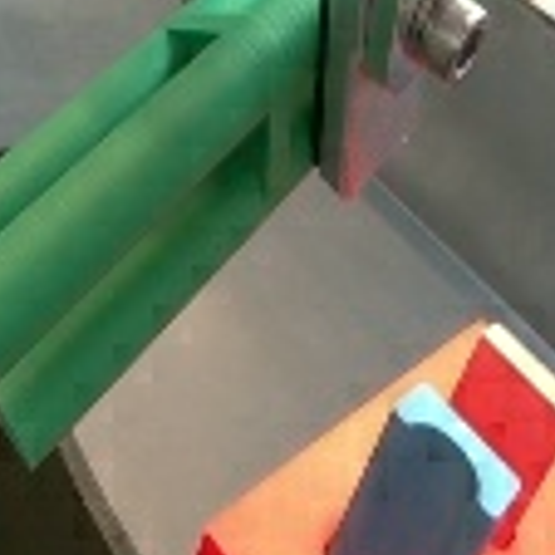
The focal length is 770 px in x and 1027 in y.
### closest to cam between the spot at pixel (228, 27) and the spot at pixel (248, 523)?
The spot at pixel (228, 27)

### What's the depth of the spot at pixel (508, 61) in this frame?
0.578 m

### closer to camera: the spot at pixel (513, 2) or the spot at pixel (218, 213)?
The spot at pixel (218, 213)

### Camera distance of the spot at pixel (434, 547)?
0.245 m

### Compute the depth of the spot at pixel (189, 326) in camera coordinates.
0.398 m

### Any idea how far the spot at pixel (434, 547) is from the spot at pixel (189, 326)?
0.186 m

